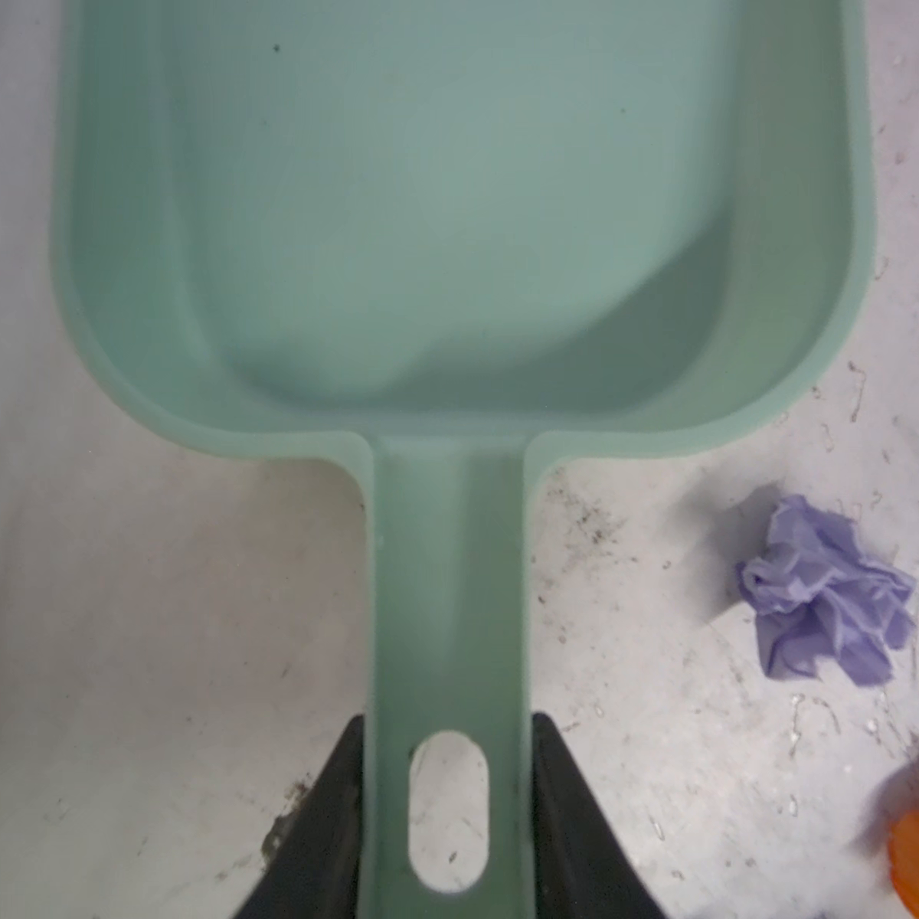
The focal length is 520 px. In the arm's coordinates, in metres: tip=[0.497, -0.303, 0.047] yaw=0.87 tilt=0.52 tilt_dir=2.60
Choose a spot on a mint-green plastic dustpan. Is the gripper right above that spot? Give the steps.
Mint-green plastic dustpan: at (448, 239)
Going straight down, the gripper lands at: (459, 697)
Offset right in the picture ≈ -0.001 m
Offset up in the picture ≈ 0.096 m
Picture right, in the arm's axes = (cos(yaw), sin(yaw)) = (cos(0.87), sin(0.87)) = (0.645, 0.764)
Picture up, in the arm's axes = (-sin(yaw), cos(yaw)) = (-0.764, 0.645)
Move = offset right * picture right + offset up * picture up = -0.001 * (0.645, 0.764) + 0.096 * (-0.764, 0.645) = (-0.074, 0.061) m
Target = tip + move = (0.497, -0.303) + (-0.074, 0.061) = (0.423, -0.242) m
Length of the move = sqrt((-0.074)^2 + 0.061^2) = 0.096 m
Lined up (within 0.02 m)? 0.096 >= 0.02, so no
